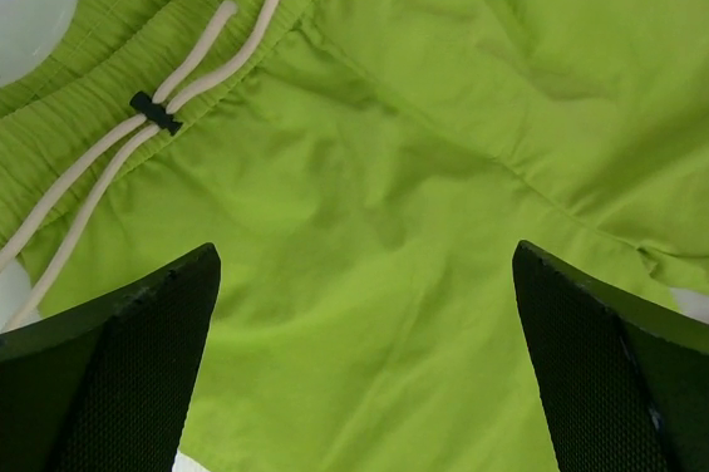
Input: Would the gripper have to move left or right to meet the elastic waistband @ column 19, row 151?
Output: left
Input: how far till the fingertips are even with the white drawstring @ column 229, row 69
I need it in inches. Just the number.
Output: 4.2
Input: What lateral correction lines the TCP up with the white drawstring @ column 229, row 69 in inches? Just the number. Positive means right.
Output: -2.6
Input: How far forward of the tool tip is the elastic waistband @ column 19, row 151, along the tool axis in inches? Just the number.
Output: 2.4
